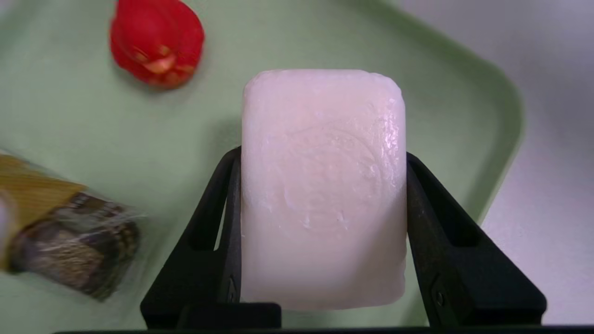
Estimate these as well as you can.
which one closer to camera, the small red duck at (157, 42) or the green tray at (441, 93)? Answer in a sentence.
Pretty sure it's the small red duck.
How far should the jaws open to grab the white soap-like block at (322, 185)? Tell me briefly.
Looks like 62 millimeters.
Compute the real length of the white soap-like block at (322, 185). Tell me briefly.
close to 90 millimeters
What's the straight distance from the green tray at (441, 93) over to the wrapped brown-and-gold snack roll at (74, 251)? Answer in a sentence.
They're about 196 millimeters apart.
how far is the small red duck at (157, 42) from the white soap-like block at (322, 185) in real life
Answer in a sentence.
It comes to 93 millimeters.
